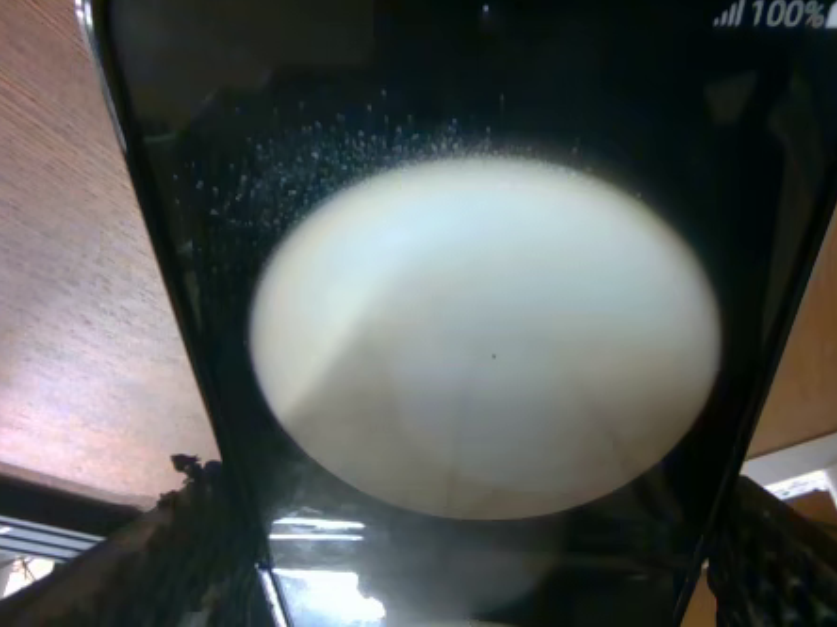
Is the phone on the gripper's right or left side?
Right for the phone.
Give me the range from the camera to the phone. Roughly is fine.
The depth is 0.06 m.
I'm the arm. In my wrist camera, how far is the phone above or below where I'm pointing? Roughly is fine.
A correction of 0.07 m up.
